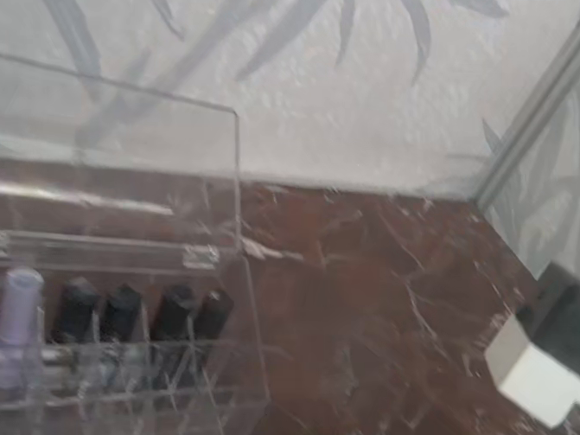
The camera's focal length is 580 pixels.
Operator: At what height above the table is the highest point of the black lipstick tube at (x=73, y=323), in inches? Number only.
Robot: 3.1
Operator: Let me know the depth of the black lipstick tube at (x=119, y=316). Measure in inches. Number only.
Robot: 13.6
